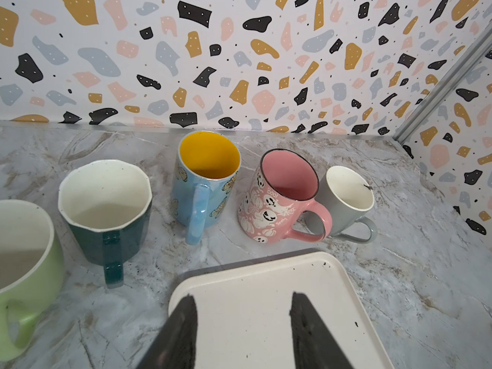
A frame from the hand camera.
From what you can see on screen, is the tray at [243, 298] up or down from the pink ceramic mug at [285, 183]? down
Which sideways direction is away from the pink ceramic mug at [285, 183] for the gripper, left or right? left
